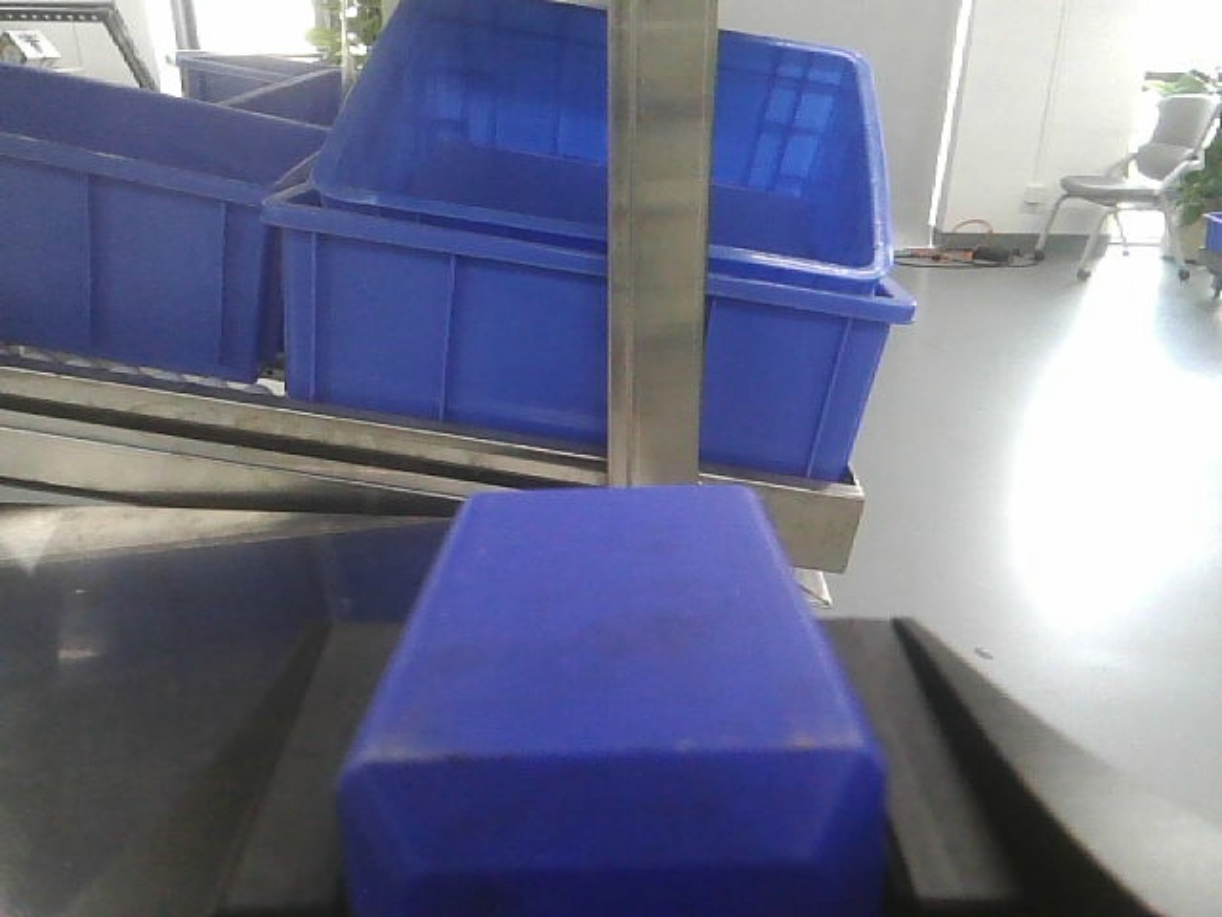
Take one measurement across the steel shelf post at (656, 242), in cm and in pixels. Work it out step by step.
Actual span ≈ 6.7 cm
Endpoints: (608, 242), (707, 242)
Span in the image = 707 − 608 = 99 px
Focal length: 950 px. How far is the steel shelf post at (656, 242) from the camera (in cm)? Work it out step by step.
Distance from the camera = focal length × actual span ÷ span in the image = 950 × 6.7 ÷ 99 = 64.3 cm
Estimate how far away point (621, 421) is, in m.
0.686
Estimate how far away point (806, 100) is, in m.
0.964
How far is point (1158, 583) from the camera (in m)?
2.094
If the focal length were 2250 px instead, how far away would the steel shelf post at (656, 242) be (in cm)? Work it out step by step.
Distance from the camera = focal length × actual span ÷ span in the image = 2250 × 6.7 ÷ 99 = 152.3 cm
